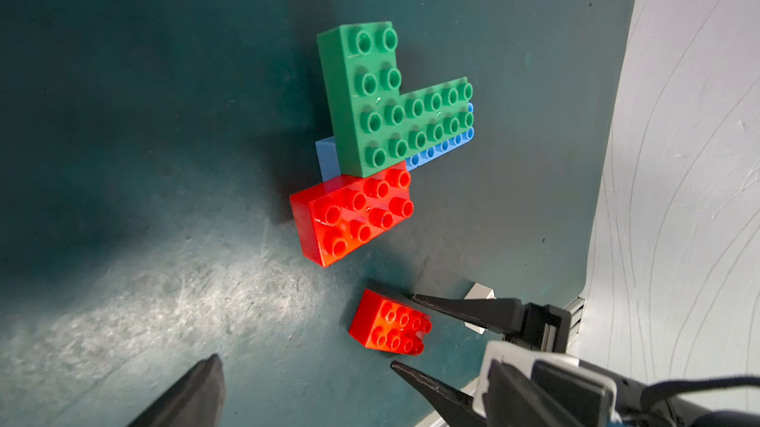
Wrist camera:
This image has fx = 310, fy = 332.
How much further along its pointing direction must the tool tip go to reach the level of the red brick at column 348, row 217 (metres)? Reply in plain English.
The remaining forward travel before the fingers are even with the red brick at column 348, row 217 is 0.065 m.
